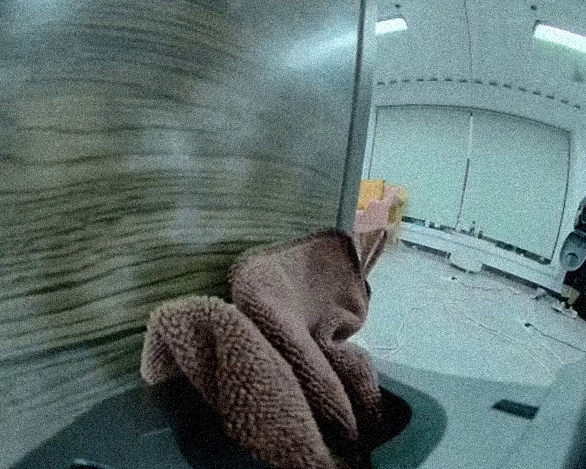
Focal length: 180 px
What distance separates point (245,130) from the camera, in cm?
Looks like 8.0 cm.
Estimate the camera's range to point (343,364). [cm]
Somewhere near 6.8 cm.
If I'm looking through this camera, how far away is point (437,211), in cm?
Around 252.2 cm.
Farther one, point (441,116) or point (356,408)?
Point (441,116) is further away.
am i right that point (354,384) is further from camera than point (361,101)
no
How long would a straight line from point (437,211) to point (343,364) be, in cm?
Looks like 338.9 cm.
